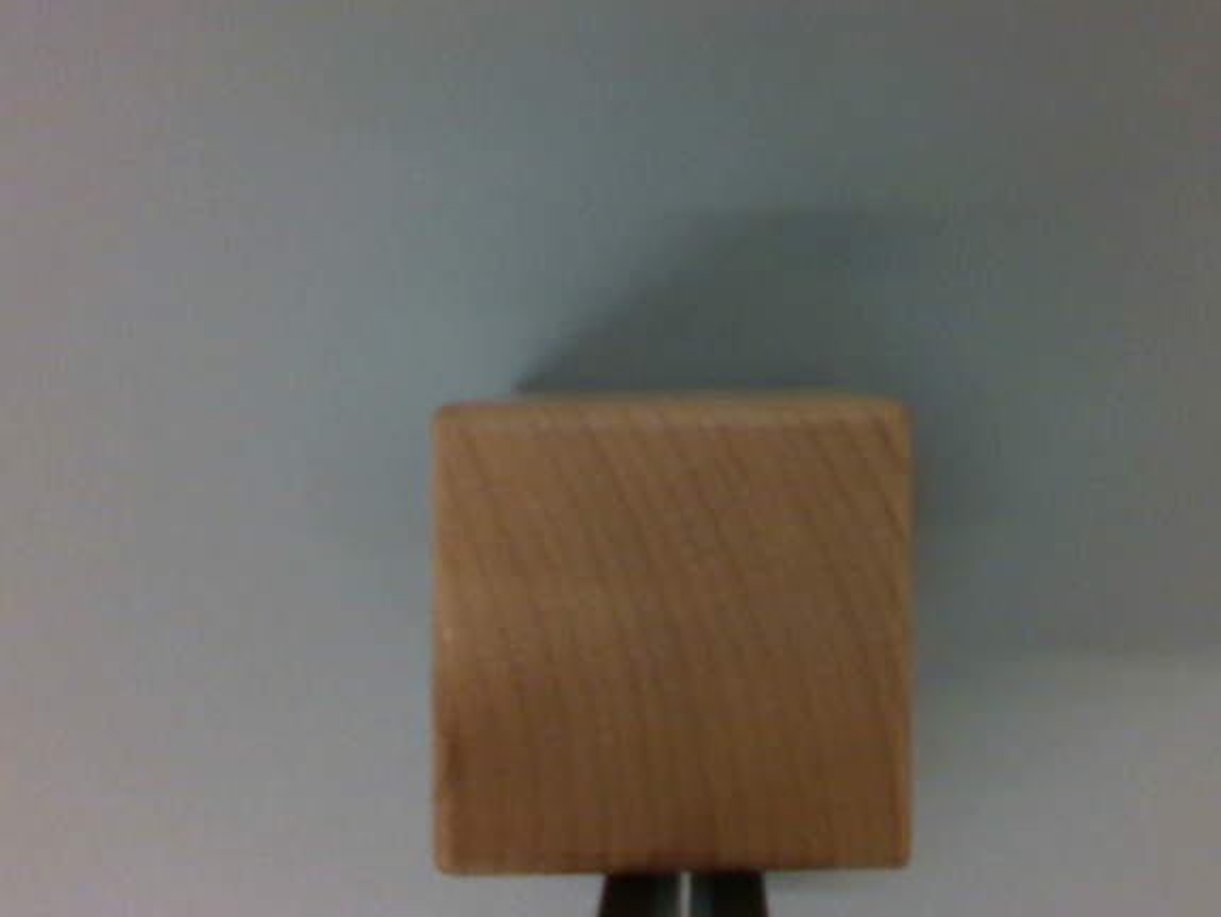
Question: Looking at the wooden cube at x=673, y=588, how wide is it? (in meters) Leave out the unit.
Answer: 0.043

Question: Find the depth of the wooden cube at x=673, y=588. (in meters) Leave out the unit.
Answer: 0.117

